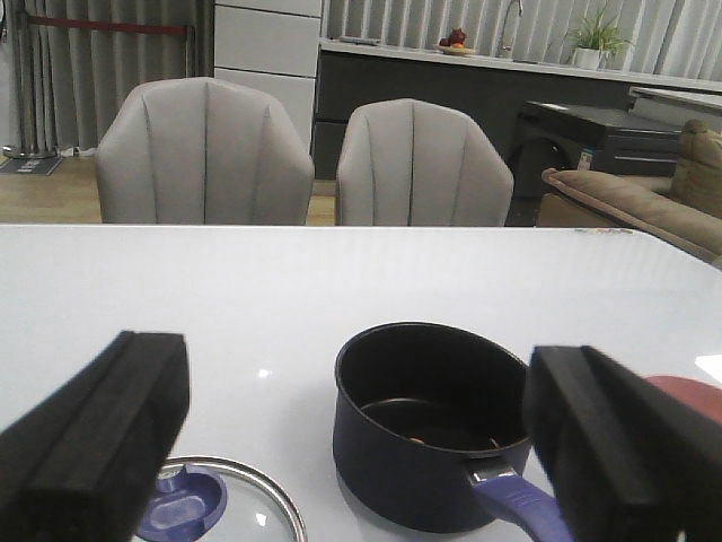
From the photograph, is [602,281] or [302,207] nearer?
[602,281]

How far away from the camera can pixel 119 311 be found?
645 mm

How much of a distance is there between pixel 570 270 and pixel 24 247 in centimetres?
82.2

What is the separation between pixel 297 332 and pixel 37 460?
1.909 feet

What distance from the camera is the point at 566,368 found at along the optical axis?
3.70 inches

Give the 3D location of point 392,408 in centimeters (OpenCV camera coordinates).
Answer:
(2.9, 15.5, 53.0)

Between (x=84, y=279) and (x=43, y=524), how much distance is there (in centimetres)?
70.6

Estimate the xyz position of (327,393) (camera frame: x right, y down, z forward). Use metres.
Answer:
(-0.034, 0.145, 0.545)

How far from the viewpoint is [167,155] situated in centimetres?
128.4

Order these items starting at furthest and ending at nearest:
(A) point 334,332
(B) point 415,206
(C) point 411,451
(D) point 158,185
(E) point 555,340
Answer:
(B) point 415,206
(D) point 158,185
(E) point 555,340
(A) point 334,332
(C) point 411,451

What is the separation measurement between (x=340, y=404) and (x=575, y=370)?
361mm

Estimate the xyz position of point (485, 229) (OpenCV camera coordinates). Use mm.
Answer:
(238, -31, 1064)

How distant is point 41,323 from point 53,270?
131 millimetres

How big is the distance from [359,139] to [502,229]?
456mm

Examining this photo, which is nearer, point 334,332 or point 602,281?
point 334,332

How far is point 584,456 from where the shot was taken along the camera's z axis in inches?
3.17

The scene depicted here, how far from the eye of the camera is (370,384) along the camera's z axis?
52.0cm

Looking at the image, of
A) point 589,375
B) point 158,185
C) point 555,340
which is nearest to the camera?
point 589,375

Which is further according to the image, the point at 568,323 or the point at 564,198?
the point at 564,198

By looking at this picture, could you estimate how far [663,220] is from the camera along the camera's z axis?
5.023ft

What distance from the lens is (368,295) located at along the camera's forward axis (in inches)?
29.71

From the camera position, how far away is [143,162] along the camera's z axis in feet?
4.09

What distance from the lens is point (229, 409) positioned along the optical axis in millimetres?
510
